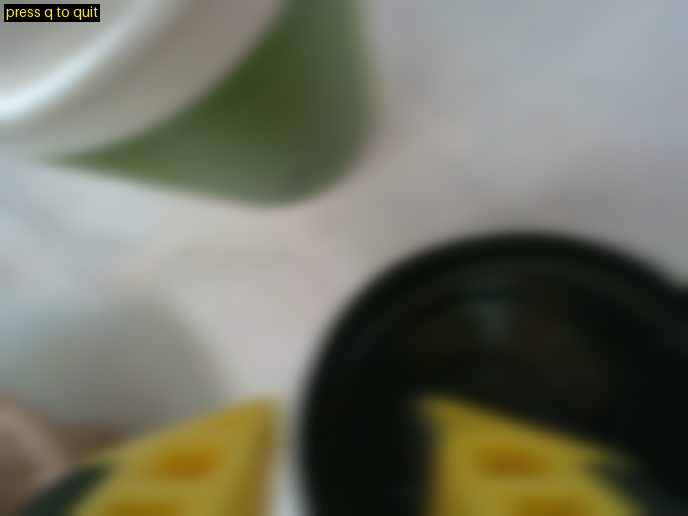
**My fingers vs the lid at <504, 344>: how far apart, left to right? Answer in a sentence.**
My estimate is 4.3 cm right.

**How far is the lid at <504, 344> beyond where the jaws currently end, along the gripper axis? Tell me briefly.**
About 2.5 cm along the axis.

